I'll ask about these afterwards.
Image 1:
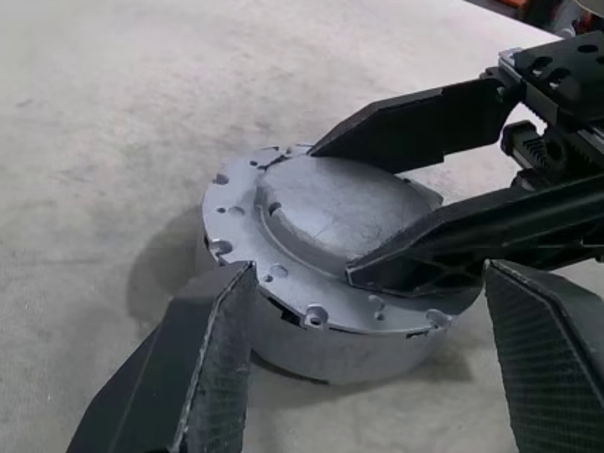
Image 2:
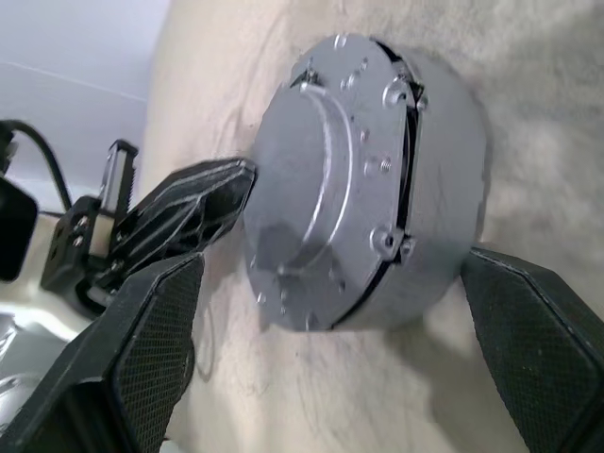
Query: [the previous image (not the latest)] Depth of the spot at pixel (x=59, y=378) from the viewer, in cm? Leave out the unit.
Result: 14.6
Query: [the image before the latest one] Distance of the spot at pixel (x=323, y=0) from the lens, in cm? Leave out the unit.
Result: 41.9
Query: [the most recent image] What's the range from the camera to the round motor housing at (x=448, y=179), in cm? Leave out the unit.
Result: 8.7
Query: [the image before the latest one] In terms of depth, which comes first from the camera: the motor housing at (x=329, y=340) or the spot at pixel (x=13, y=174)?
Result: motor housing at (x=329, y=340)
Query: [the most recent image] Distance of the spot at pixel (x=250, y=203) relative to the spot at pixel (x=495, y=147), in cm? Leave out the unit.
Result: 8.3
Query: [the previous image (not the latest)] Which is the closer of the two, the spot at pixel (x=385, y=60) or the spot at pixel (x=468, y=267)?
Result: spot at pixel (x=468, y=267)
